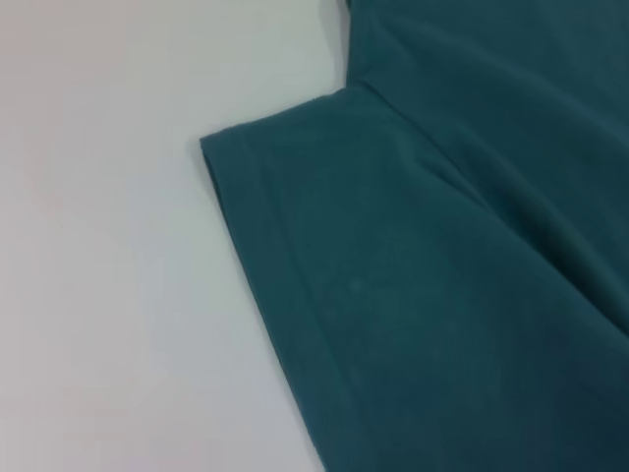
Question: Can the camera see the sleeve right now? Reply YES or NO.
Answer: YES

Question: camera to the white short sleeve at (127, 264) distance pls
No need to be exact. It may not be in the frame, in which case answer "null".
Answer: null

